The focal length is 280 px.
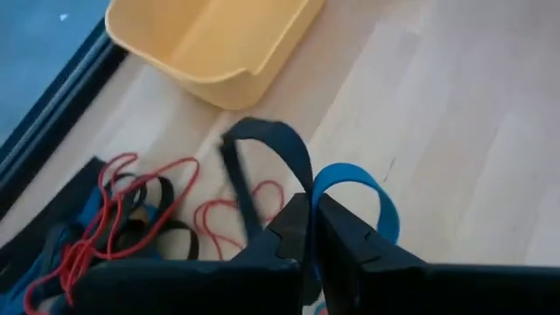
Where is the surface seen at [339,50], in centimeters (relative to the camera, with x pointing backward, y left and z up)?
(-28.5, -5.8, 11.1)

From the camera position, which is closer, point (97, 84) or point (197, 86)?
point (197, 86)

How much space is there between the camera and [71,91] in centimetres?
30.2

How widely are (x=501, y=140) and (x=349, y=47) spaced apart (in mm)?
159

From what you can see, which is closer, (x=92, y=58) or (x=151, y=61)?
(x=151, y=61)

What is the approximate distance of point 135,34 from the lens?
0.256 metres

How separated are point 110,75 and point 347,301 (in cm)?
34.8

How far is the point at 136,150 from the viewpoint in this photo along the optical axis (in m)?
0.280

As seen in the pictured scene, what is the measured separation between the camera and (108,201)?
0.236 metres

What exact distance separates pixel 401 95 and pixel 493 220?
0.418 feet

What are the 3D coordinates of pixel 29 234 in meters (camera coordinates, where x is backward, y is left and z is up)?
(-0.247, 0.223, -0.066)

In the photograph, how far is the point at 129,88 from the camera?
1.001 ft

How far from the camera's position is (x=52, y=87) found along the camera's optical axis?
0.307m

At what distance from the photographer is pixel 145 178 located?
0.798 ft

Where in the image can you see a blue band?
(367, 197)

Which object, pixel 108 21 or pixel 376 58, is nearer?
pixel 108 21

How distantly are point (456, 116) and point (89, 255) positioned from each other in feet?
1.052

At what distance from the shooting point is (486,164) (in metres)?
0.232

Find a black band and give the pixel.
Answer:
(276, 135)
